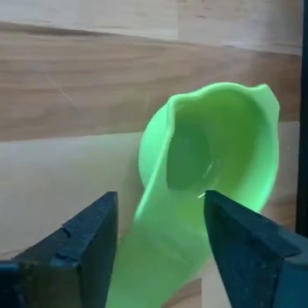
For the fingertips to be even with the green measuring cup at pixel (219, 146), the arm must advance 4 centimetres.
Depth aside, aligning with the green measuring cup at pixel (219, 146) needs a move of 3 centimetres right and 1 centimetre up.
